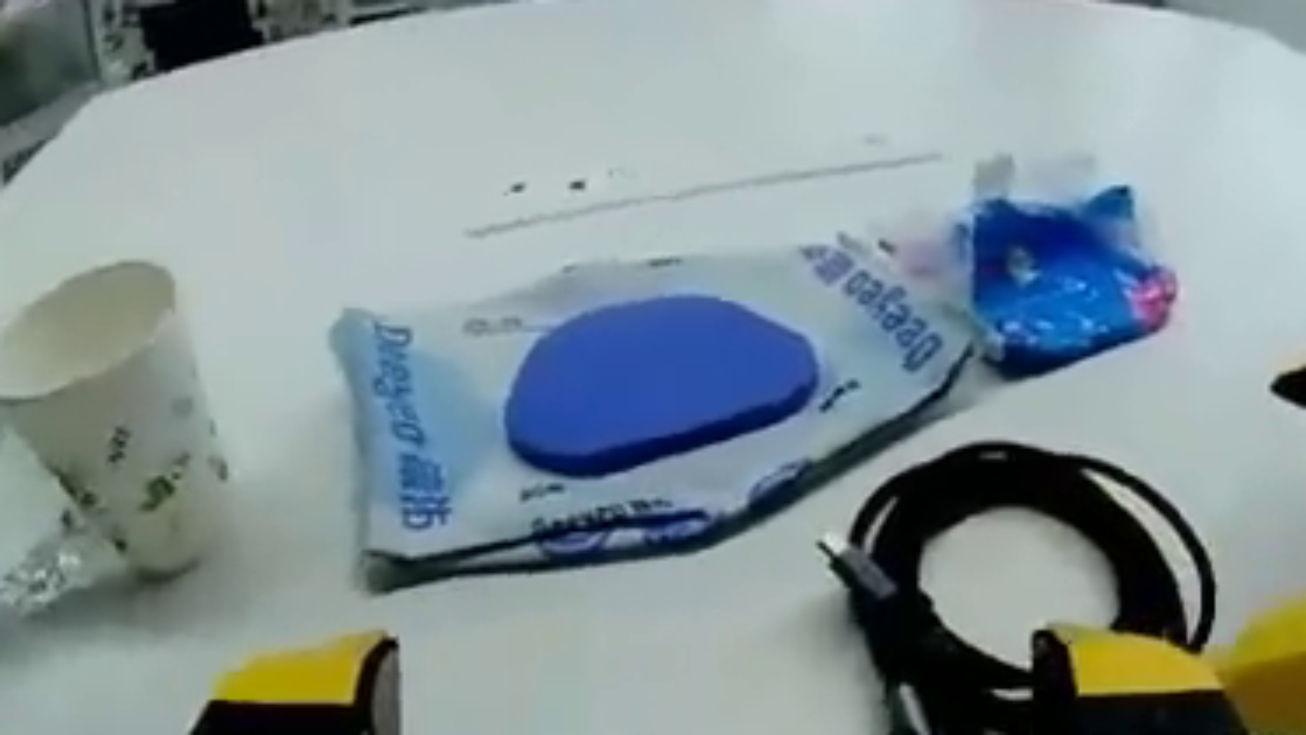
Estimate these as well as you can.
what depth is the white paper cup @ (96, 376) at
139 mm, roughly.
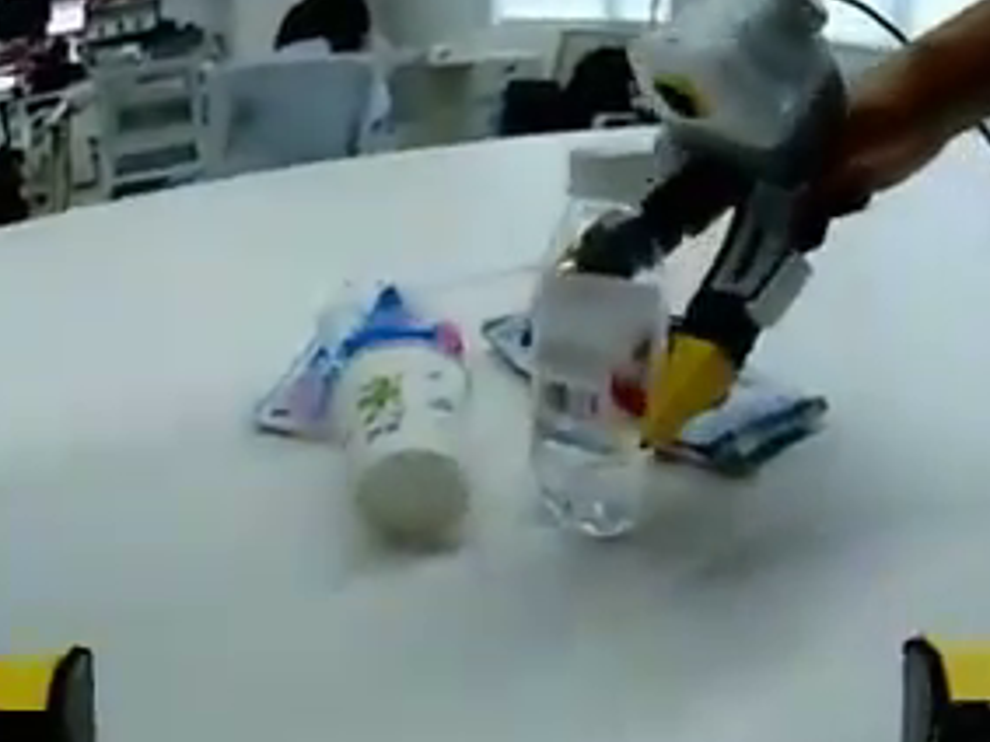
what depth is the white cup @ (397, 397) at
349 mm, roughly.
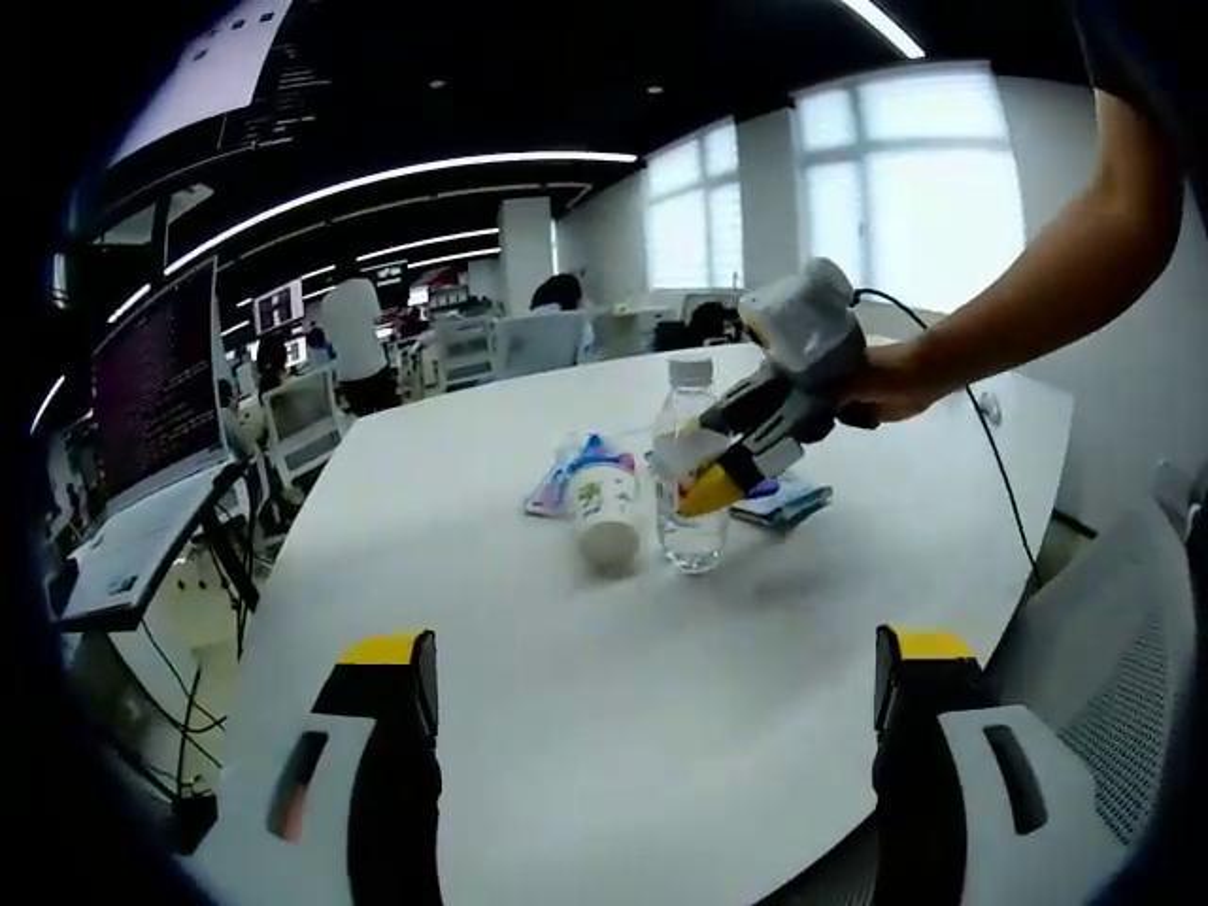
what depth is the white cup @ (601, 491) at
351 mm, roughly.
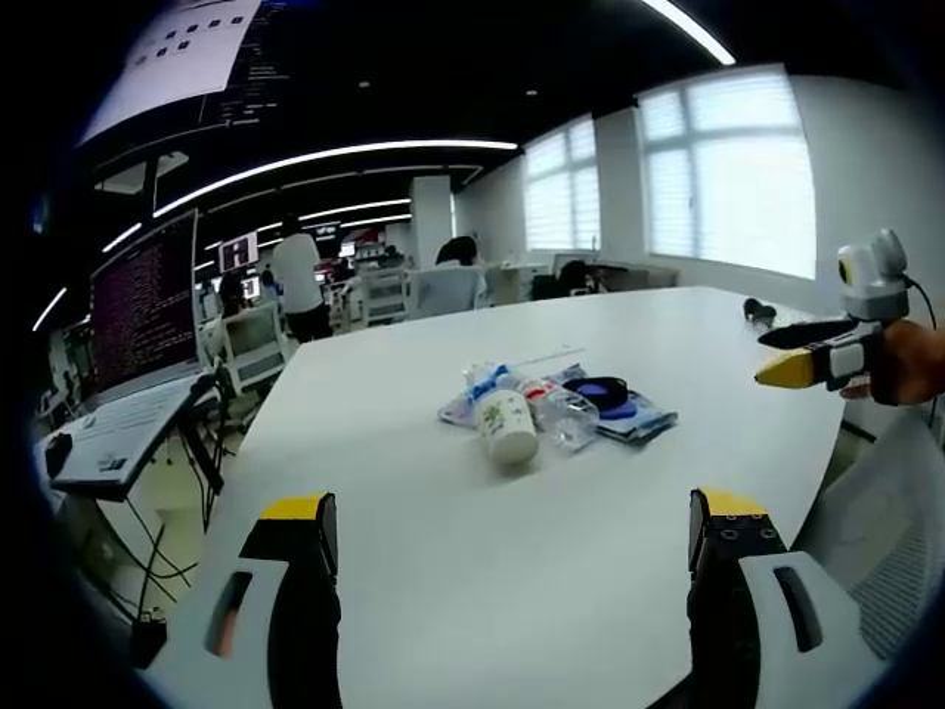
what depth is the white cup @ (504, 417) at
347 mm, roughly.
